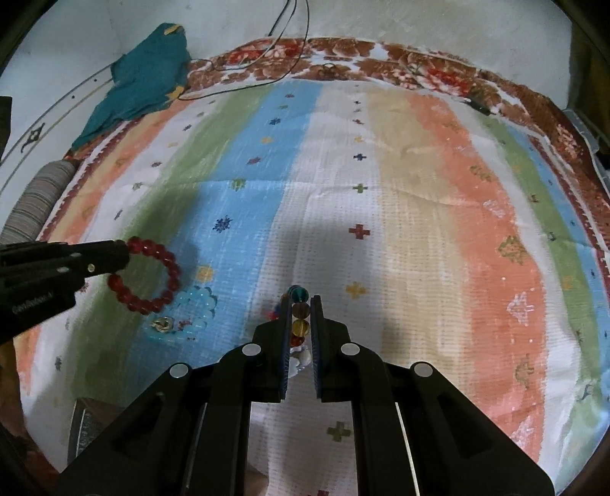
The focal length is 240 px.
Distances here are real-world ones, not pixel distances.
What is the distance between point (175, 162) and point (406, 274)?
0.363 m

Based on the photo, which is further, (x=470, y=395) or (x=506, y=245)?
(x=506, y=245)

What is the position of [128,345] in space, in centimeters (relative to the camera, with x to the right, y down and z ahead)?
(-17.1, 9.4, 16.6)

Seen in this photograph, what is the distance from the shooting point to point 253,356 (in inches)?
2.89

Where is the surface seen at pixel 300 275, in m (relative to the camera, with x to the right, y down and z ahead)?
(-0.004, 0.022, 0.200)

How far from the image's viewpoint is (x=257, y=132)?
0.342 meters

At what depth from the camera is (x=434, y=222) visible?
0.716 ft

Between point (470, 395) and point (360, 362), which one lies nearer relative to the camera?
point (360, 362)

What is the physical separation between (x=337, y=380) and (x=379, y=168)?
258mm

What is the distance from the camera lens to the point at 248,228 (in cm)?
23.3

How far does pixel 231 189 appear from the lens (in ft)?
0.883

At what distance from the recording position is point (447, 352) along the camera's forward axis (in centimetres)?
15.2

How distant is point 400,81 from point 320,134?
39.1cm

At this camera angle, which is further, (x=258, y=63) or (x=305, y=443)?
(x=258, y=63)

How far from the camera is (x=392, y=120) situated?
1.134 ft

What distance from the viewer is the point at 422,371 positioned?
64 millimetres

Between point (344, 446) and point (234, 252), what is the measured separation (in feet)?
0.635

